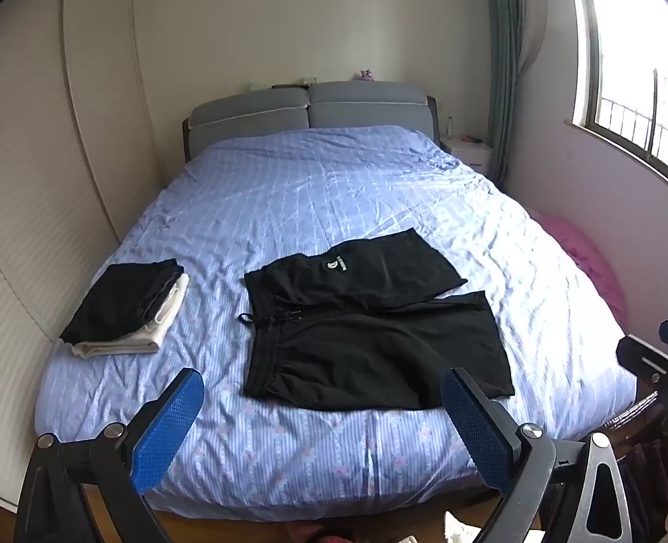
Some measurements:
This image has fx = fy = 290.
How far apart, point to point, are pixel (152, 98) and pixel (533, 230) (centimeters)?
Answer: about 268.6 cm
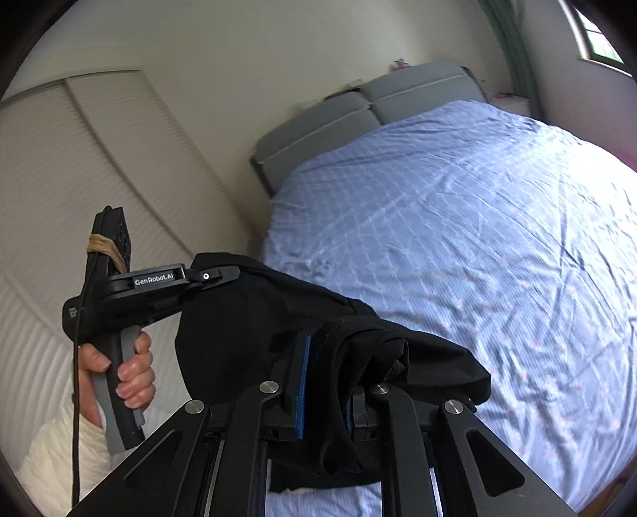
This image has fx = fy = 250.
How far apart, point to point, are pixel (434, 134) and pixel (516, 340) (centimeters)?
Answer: about 112.3 cm
